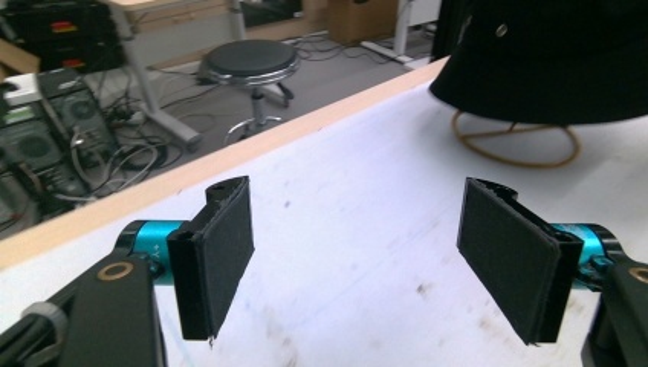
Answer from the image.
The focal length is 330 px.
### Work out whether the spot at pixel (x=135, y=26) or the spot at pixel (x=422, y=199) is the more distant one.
The spot at pixel (x=135, y=26)

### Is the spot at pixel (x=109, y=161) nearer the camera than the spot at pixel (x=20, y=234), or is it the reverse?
The spot at pixel (x=20, y=234)

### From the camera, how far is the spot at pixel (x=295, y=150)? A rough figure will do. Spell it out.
Forty-three centimetres

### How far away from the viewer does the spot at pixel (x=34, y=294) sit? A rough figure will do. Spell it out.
Twenty-seven centimetres

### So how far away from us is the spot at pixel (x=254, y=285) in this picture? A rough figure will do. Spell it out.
Twenty-eight centimetres

